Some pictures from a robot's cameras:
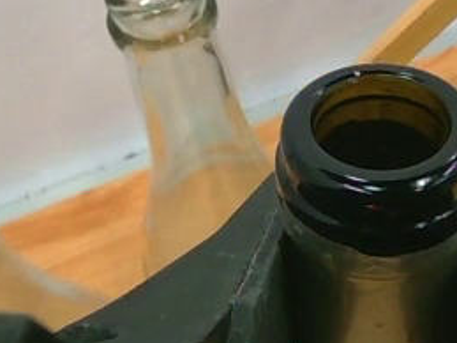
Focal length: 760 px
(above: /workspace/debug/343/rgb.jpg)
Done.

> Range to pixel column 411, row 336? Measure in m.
0.114 m
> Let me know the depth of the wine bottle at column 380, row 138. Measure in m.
0.112 m
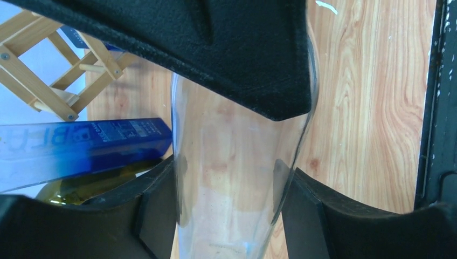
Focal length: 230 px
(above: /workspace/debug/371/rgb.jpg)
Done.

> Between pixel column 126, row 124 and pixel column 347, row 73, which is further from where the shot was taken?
pixel column 126, row 124
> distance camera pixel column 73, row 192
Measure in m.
0.319 m
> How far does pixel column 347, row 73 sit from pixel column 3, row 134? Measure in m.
0.417 m
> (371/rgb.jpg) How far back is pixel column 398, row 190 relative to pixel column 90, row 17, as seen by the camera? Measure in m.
0.230 m
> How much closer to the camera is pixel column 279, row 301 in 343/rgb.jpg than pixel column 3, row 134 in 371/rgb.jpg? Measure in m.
0.153 m
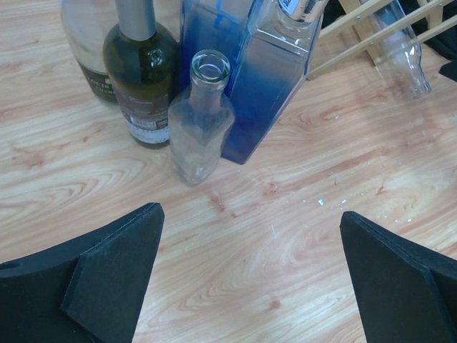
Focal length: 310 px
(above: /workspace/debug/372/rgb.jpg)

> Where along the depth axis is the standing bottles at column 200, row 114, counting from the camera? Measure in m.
0.275 m
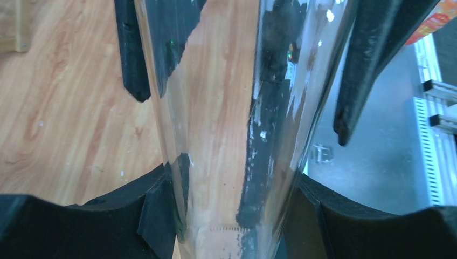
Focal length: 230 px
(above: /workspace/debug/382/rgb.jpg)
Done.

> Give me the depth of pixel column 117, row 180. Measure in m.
0.383 m
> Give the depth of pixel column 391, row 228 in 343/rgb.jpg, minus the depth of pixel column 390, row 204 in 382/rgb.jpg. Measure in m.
-0.420 m
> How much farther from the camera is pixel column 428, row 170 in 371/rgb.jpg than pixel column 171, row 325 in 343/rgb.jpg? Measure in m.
0.177 m
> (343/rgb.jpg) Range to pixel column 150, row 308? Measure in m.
0.089 m
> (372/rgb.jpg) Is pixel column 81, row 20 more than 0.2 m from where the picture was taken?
yes
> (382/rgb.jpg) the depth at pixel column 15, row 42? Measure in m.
0.383 m
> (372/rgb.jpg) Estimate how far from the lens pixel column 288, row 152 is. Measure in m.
0.504 m
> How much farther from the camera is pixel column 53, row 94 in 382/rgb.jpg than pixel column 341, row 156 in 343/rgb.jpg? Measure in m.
0.279 m
